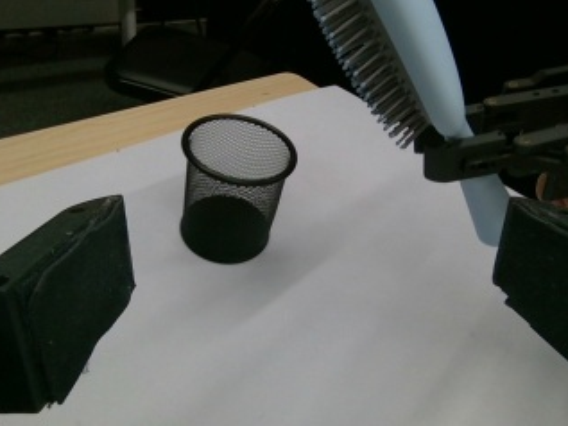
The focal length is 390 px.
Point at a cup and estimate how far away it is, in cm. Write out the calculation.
Location: (239, 153)
Edge pixels: (239, 115), (239, 262)
Apparent span = 262 - 115 = 147 px
True span ~ 12.7 cm
Distance from the camera = focal length * true span / apparent span = 390 * 12.7 / 147 = 33.7 cm
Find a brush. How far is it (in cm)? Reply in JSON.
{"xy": [384, 34], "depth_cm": 16.9}
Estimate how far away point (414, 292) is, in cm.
36.7
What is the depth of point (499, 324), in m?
0.361
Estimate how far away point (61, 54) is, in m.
1.811
